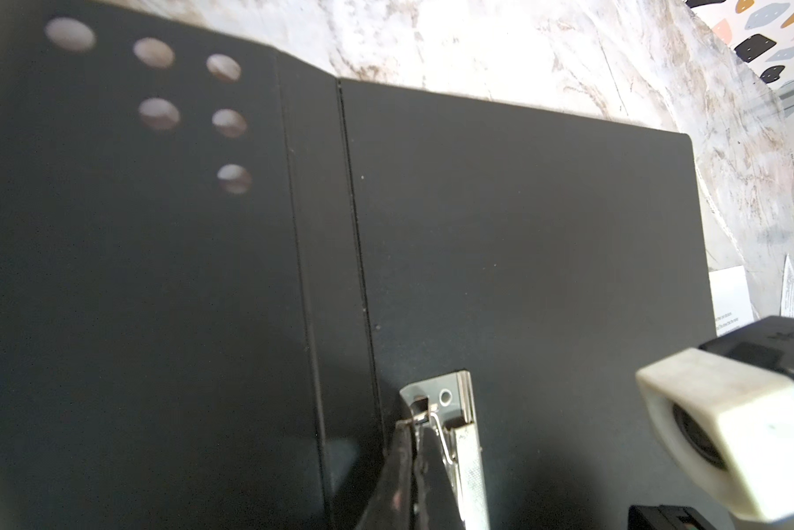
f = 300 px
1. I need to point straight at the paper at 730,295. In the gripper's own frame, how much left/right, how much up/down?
right by 27.9 centimeters; down by 4.0 centimeters
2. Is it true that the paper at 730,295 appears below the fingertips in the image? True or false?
false
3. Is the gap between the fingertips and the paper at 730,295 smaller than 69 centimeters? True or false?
true
